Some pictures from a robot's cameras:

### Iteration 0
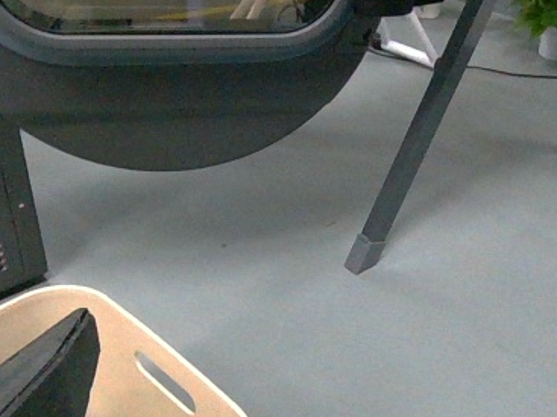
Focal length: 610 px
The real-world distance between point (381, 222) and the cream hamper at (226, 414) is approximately 58.8cm.
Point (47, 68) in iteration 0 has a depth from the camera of 61.1cm.
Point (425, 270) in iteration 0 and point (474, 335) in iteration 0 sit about 17.8cm from each other.

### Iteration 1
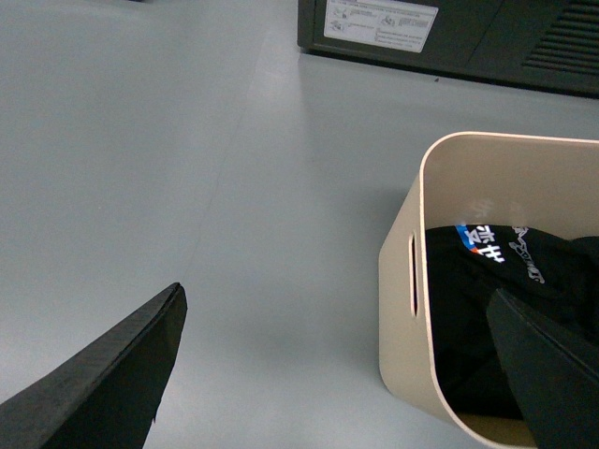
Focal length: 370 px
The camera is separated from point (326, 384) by 50.0cm.
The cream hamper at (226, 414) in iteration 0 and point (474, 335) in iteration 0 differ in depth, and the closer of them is the cream hamper at (226, 414) in iteration 0.

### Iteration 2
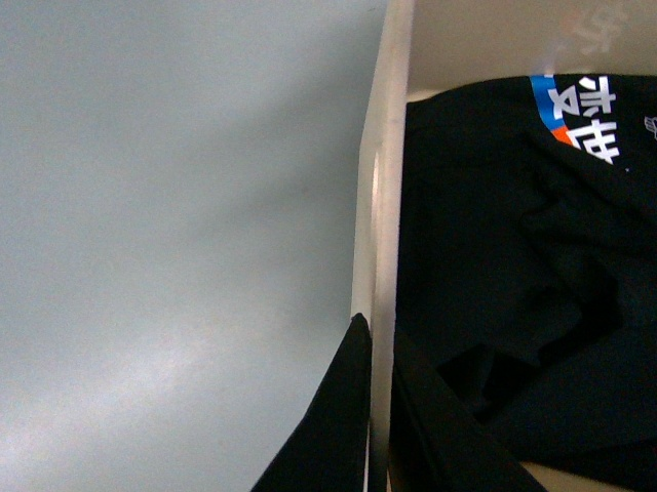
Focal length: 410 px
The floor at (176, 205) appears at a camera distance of 27.2cm.
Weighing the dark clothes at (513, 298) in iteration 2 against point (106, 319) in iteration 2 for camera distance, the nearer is the dark clothes at (513, 298) in iteration 2.
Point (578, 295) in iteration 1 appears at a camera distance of 47.7cm.
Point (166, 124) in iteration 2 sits 27.4cm from the camera.
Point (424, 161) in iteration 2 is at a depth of 23.1cm.
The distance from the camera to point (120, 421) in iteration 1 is 7.2cm.
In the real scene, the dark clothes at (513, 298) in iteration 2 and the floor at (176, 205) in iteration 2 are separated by 21.5cm, point to point.
